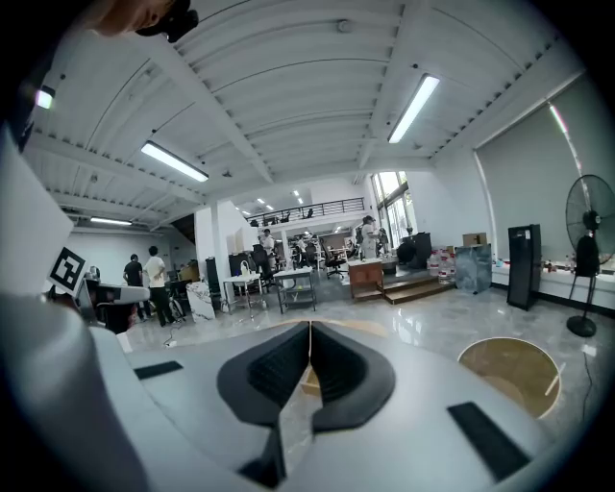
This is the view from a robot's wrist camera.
The 3D distance between point x=284, y=177 and point x=331, y=182 comes to 3.0 m.
In the real scene, point x=362, y=169 and point x=241, y=158 are separated by 2.4 m, point to point.
The z-distance from the camera to point x=183, y=191 is 2.5 m.
